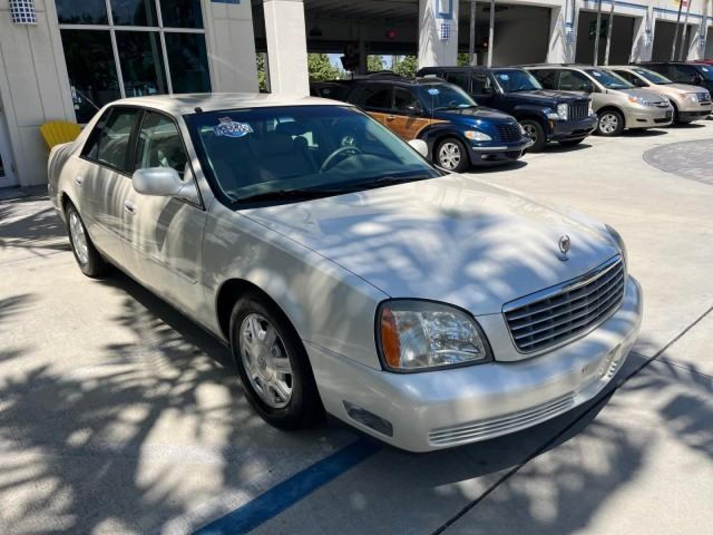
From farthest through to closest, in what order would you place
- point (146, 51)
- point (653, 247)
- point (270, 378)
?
1. point (146, 51)
2. point (653, 247)
3. point (270, 378)

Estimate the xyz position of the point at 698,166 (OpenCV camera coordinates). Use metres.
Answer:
(5.91, -1.75, 10.10)

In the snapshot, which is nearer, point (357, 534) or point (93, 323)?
point (357, 534)

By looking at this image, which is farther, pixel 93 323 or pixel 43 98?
pixel 43 98

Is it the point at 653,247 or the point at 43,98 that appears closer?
the point at 653,247

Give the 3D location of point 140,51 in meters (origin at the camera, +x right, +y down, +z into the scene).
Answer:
(-4.03, -4.04, 10.92)

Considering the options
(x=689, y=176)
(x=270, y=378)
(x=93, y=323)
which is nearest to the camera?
(x=270, y=378)

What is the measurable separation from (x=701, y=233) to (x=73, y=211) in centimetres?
613

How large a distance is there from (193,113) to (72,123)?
7683 mm

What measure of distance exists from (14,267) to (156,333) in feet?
7.96

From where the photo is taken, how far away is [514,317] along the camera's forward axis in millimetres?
2387

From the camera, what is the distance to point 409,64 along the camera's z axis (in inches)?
2987

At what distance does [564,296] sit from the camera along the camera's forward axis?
8.36 ft

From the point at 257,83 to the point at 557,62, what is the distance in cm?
1462

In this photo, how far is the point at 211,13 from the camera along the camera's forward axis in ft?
36.9

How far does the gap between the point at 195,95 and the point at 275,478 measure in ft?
9.36

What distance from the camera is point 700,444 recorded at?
2.80m

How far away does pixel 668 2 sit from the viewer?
28234mm

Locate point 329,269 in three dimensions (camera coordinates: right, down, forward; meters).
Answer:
(-0.11, 0.01, 2.48)

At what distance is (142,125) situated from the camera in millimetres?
3984

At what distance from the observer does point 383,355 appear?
2305 millimetres

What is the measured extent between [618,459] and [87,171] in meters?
4.17

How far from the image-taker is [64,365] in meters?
3.73
